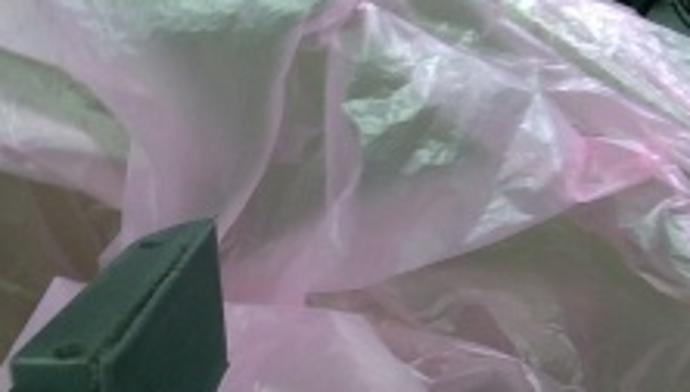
Query: Please report the distance between the lens and the crumpled pink bag at <418, 157>. I need it in centimeters. No need to be exact. Tell me briefly.
Result: 13 cm or so.
Query: In this image, which is closer: the point at <601, 194> or the point at <94, 203>? Answer in a sentence.
Result: The closer one is the point at <601, 194>.
Query: the point at <184, 356> vs the point at <446, 51>, which is further away
Tell me briefly.
Result: Looks like the point at <446, 51>.
Query: What distance is the point at <315, 194> from the camera at (centimeters)? No need to be exact. Tell me briefly.
Result: Maybe 14 cm.
Query: Could you figure out which of the point at <91, 346> and the point at <536, 7> is farther away? Answer in a sentence.
Result: That would be the point at <536, 7>.
